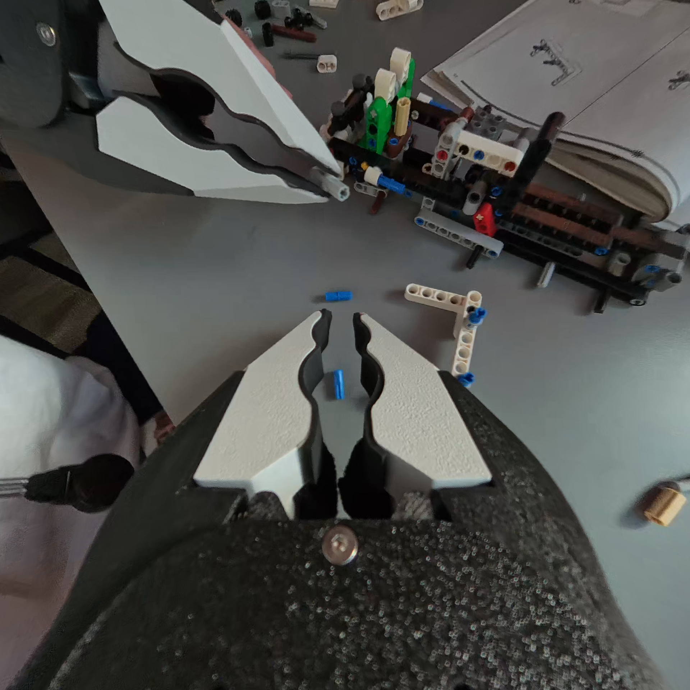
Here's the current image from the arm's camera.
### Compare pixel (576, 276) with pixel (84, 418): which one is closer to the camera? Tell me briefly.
Looks like pixel (576, 276).

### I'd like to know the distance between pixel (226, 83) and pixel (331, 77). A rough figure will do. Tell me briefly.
16 centimetres or so.

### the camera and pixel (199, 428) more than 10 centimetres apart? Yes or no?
No

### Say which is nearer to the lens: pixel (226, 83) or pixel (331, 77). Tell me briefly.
Pixel (226, 83), by the look of it.

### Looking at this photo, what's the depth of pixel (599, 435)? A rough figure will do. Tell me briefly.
Around 15 centimetres.

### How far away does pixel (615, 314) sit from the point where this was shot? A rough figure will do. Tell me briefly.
16 centimetres, roughly.

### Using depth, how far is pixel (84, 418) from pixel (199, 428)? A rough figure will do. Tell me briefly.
Best guess: 23 centimetres.

